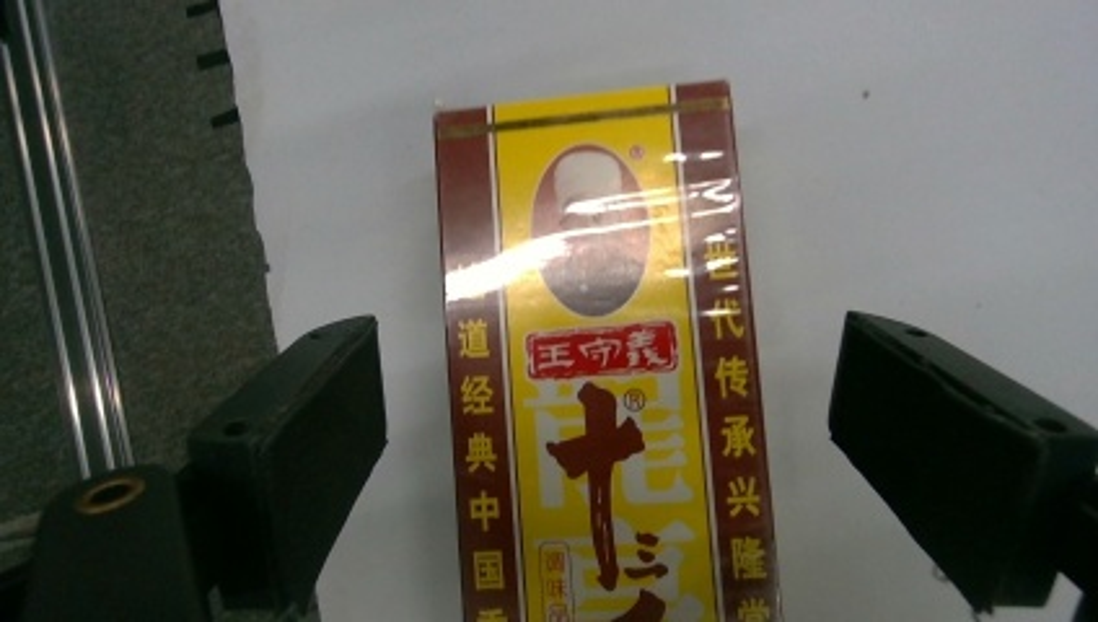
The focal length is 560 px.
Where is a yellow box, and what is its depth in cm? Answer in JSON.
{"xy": [602, 361], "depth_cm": 10.6}
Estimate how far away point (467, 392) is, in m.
0.107
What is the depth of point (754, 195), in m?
0.130
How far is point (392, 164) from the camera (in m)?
0.139
